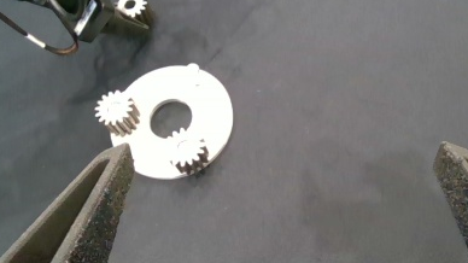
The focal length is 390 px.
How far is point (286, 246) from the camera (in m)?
0.38
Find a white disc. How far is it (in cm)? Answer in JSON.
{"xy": [185, 83], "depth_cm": 44.4}
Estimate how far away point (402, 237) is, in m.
0.37
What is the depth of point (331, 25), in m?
0.47
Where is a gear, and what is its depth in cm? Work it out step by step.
Position in the image: (117, 114)
Edges: (102, 98), (135, 128)
Apparent span = sqrt((135 - 102)^2 + (128 - 98)^2) = 45 px
Actual span: about 4.8 cm
Depth = focal length * actual span / apparent span = 390 * 4.8 / 45 = 41.6 cm
